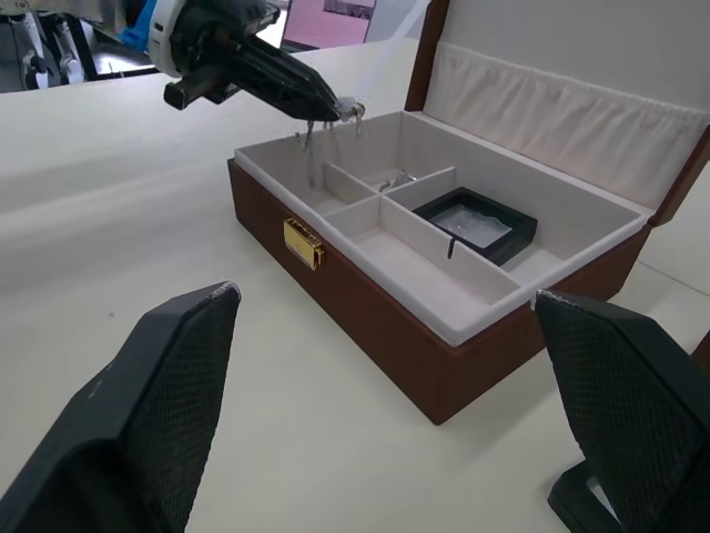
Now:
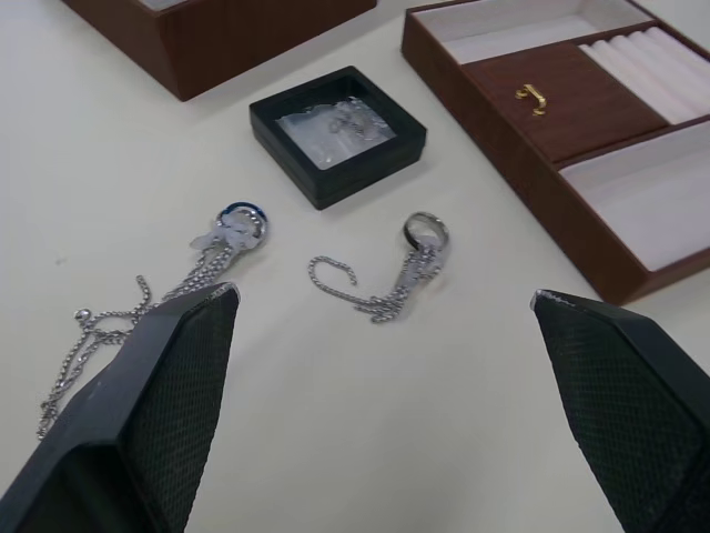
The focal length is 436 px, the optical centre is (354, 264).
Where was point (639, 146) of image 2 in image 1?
out of view
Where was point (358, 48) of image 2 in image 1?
hidden
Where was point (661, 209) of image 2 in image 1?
out of view
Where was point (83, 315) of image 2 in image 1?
out of view
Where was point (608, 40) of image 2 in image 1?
out of view
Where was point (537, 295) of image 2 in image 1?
on the gripper
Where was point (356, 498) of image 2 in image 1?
out of view
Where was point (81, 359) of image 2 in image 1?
out of view
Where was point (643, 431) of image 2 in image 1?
on the gripper
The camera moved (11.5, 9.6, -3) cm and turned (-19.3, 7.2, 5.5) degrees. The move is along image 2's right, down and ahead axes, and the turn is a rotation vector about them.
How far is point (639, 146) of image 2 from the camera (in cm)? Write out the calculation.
Same point in image 1: out of view, so can't triangulate
Estimated depth: about 21.5 cm
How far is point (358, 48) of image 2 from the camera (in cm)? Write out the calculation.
Same point in image 1: hidden, so can't triangulate
Estimated depth: about 28.9 cm
